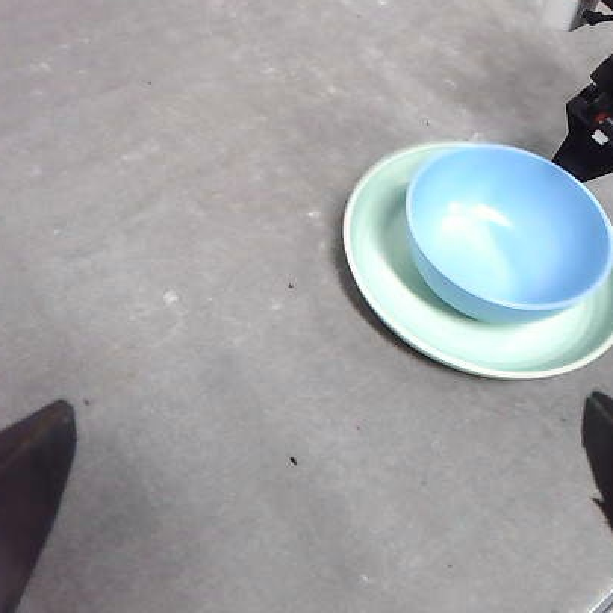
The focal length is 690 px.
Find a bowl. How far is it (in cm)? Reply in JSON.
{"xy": [510, 238], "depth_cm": 50.6}
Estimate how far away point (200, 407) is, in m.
0.401
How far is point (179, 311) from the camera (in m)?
0.442
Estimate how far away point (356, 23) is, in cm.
67.0
